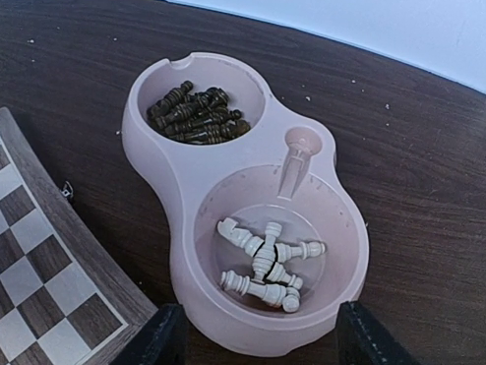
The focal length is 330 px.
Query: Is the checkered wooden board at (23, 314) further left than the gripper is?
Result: yes
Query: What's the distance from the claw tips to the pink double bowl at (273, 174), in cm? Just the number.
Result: 18.2
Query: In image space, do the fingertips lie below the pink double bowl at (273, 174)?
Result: yes
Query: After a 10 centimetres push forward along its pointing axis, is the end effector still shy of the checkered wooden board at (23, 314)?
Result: no
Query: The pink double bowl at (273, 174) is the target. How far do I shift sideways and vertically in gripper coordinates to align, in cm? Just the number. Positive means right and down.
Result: 1.1, 4.7
